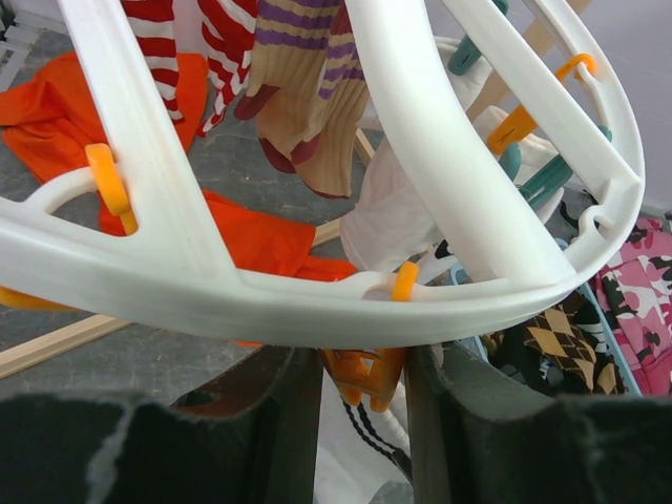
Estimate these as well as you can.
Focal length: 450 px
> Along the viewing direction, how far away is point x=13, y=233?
7.4 cm.
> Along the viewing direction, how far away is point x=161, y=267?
8.1 cm.
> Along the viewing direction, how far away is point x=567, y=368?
54.5 cm.
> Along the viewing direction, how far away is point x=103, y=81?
10.5 cm.
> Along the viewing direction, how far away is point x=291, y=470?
7.4 cm.
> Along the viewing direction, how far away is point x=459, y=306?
9.4 cm.
